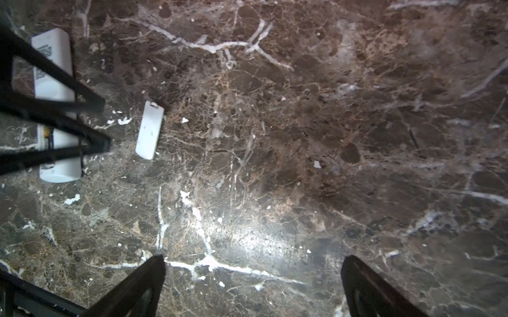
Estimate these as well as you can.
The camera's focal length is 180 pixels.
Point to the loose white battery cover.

(150, 130)

